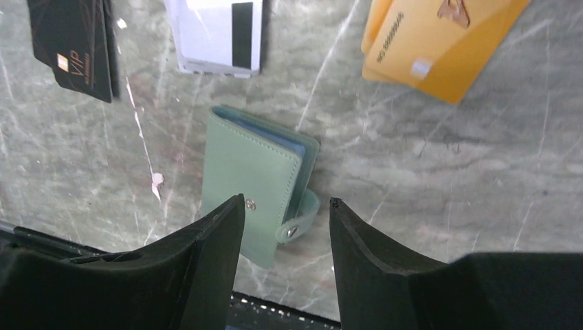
Give the lateral move that would center the gripper on the sage-green card holder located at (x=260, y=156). No need to be exact.

About 0.02m left, I think.

In 3D, how far are the fingertips from the black card located at (x=67, y=22)? No need to be exact.

roughly 0.20m

Along the approach direction, how far must the gripper still advance to reach the sage-green card holder? No need to be exact.

Approximately 0.04m.

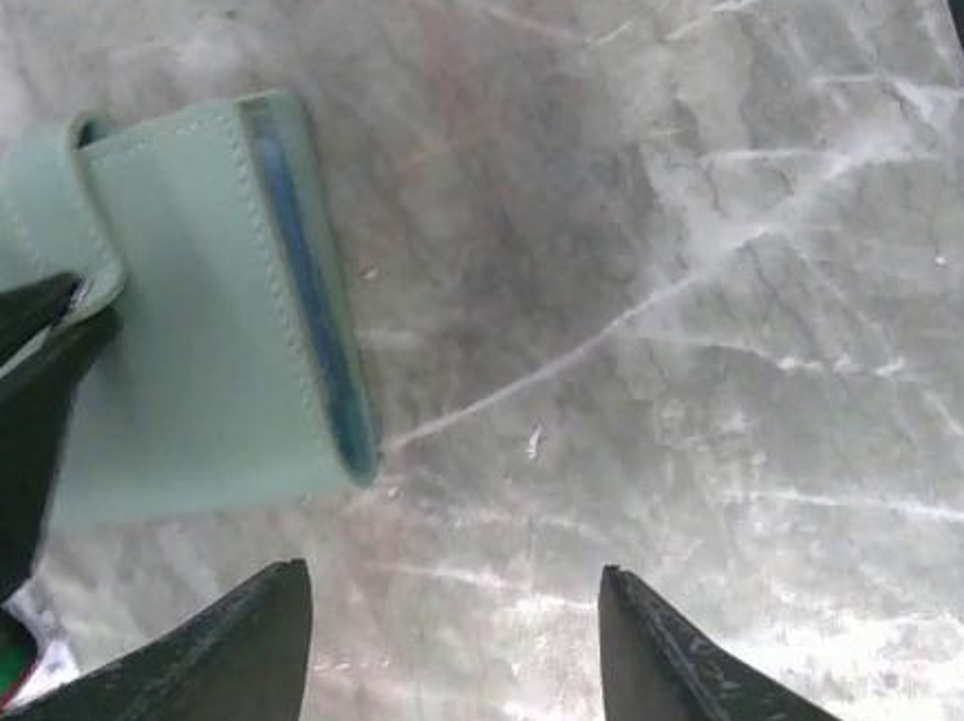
Give the lateral move that would center the gripper on the sage-green card holder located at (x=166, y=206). No need to be exact.

About 0.06m left, I think.

Along the approach direction, how far must the gripper still advance to reach the sage-green card holder? No need to be exact.

Approximately 0.07m.

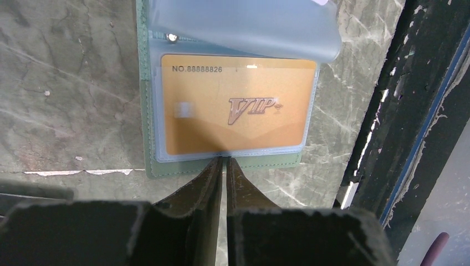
Along the approach direction, how far must the gripper still advance to reach the orange-gold card? No need to be exact.

Approximately 0.02m.

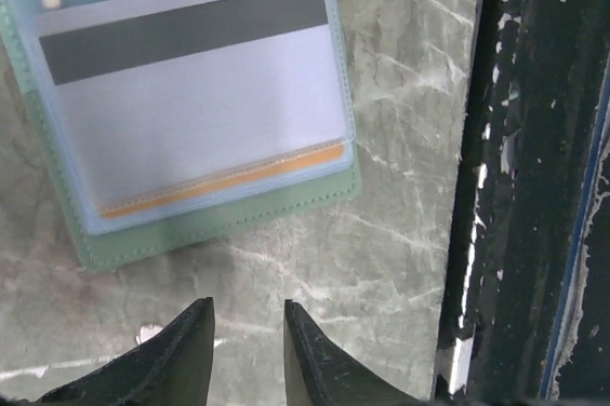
Along the approach direction, how far must the gripper still advance to reach the sage-green card holder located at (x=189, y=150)? No need to be exact.

Approximately 0.04m.

